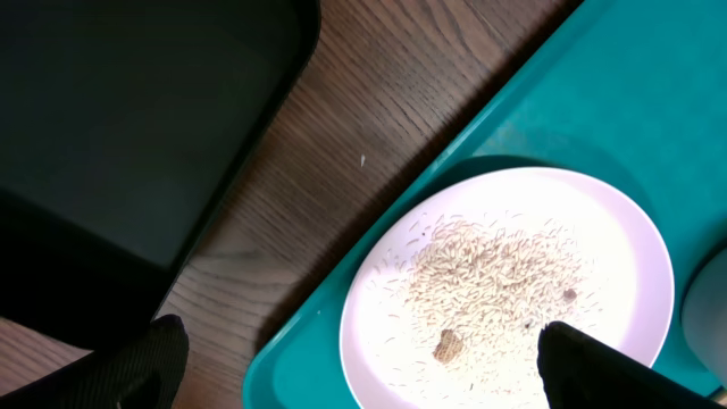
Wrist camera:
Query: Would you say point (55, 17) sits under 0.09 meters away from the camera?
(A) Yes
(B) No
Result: B
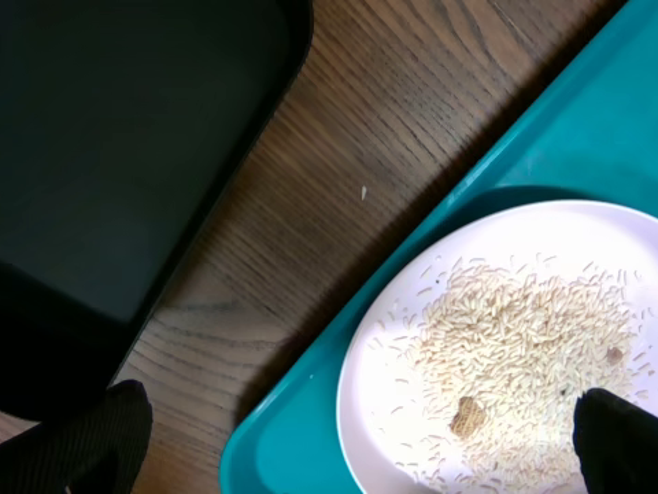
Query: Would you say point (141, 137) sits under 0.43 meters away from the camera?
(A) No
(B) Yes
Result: B
